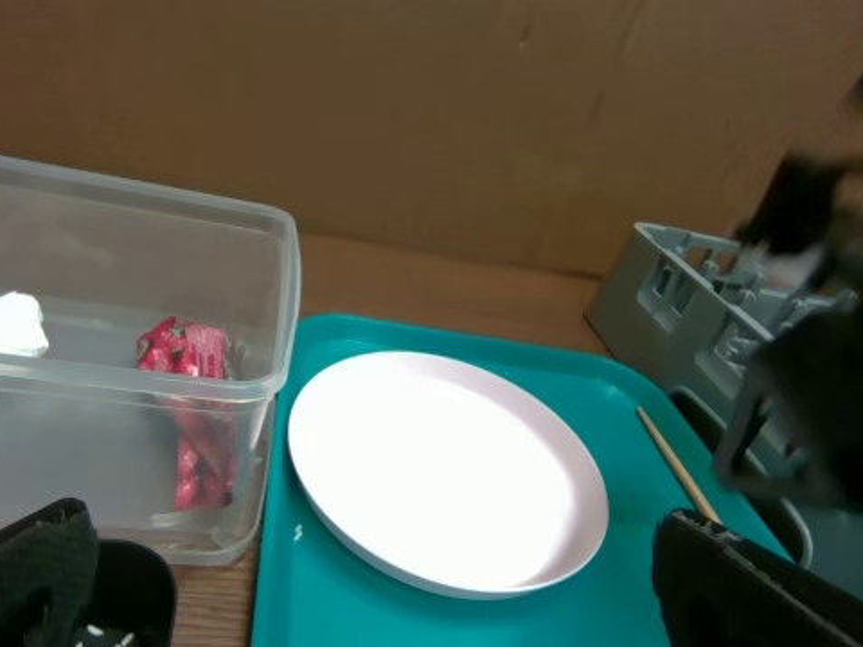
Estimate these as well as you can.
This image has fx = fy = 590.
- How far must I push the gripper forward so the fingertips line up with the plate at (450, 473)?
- ~19.9 cm
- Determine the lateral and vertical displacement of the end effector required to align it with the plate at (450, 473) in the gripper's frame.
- right by 4.3 cm; down by 15.7 cm
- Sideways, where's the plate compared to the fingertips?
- right by 4.3 cm
